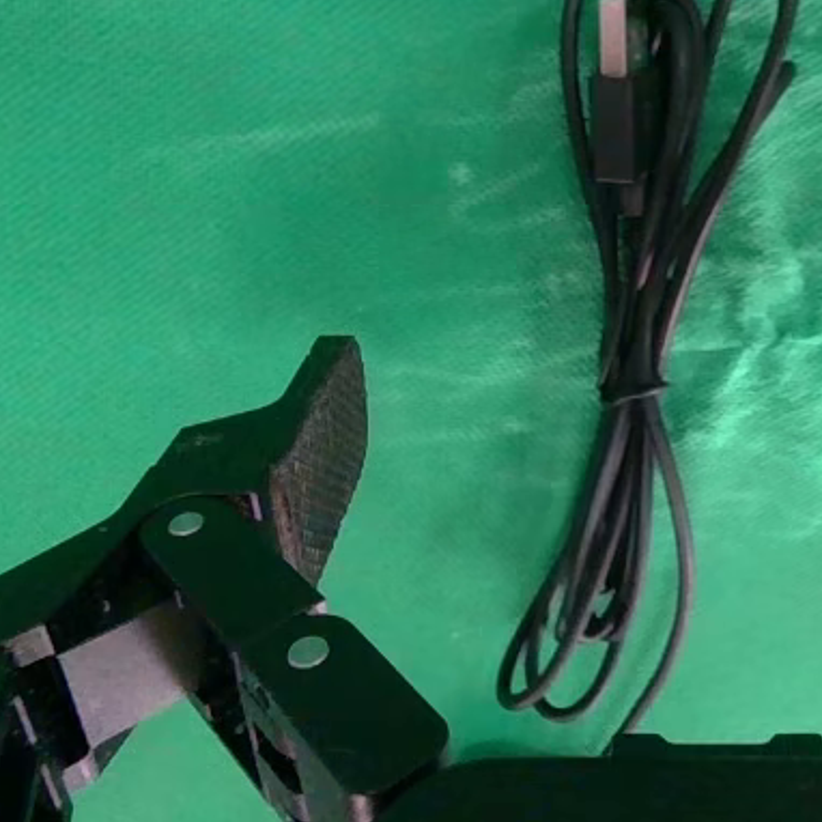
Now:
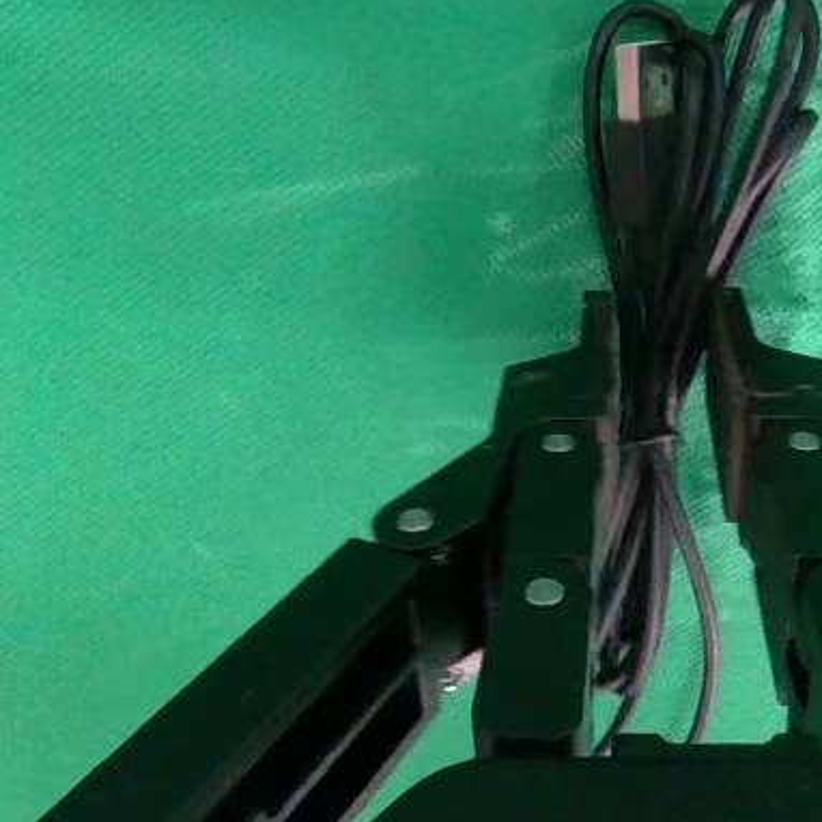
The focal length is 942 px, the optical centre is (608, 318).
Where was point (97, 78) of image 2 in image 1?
[47, 19]
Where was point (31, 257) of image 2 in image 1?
out of view
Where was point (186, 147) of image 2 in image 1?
[140, 92]
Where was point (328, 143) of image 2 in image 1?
[286, 89]
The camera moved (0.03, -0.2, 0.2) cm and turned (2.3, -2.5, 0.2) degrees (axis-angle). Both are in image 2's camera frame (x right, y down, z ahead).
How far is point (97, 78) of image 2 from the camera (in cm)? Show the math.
Match in image 1: (47, 19)
Lens distortion: small
Without the rotation = (47, 19) rotated by (-2.3, 2.5, -0.2) degrees = (106, 69)
Shift in x = 106 - 97 = 9 px, too small to triangulate
Depth by eye ≈ 15.7 cm
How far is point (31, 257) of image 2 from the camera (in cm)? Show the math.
Match in image 1: out of view, so can't triangulate
Depth by eye ≈ 16.3 cm
